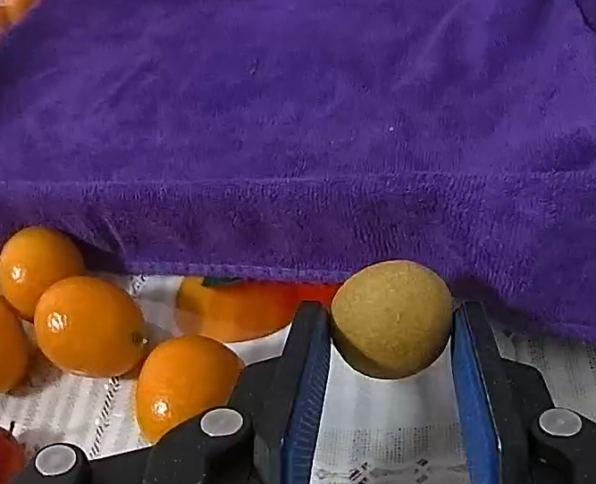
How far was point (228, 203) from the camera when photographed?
0.154m

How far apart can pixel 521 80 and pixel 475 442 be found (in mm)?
143

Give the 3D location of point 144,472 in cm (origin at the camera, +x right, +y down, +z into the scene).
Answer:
(-2.5, 3.6, 7.8)

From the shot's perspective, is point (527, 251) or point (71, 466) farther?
point (527, 251)

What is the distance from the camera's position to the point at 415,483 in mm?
123

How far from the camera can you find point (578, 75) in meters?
0.150

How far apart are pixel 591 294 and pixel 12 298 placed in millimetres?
177

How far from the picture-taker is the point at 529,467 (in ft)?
0.230

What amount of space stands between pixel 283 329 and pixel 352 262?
0.030 m

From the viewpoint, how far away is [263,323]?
0.167 metres

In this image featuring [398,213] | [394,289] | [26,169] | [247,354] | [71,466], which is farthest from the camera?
[26,169]

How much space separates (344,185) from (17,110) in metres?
0.247

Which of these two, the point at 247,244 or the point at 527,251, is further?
the point at 247,244

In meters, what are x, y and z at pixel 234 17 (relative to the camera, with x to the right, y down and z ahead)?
(-0.039, -0.127, 0.297)

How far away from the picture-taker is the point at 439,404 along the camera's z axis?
5.29 inches

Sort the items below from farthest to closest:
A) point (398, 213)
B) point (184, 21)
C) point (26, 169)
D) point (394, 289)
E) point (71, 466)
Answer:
point (184, 21), point (26, 169), point (398, 213), point (394, 289), point (71, 466)

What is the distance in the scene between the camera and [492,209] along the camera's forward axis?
12.6 cm

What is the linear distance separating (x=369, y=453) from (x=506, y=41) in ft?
0.522

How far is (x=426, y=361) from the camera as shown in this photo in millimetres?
114

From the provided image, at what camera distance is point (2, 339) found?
16.3 cm

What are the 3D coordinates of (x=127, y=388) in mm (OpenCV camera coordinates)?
(-54, 46, 163)

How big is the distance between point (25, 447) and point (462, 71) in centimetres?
21.4
